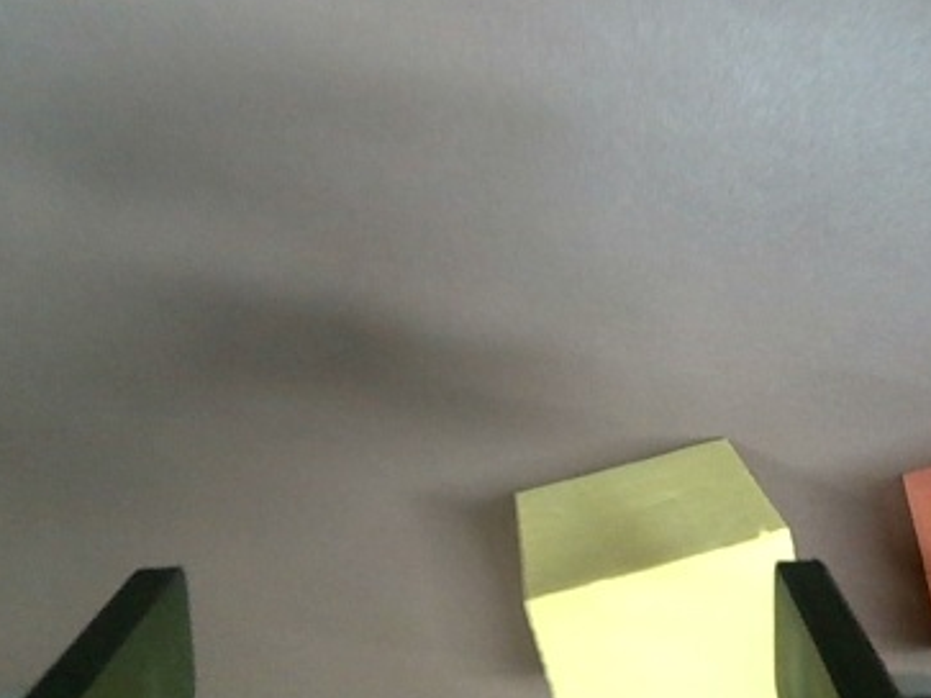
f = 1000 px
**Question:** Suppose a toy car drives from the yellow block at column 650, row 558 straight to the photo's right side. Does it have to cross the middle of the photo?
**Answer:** No

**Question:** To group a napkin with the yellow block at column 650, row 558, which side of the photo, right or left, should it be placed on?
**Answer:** Right

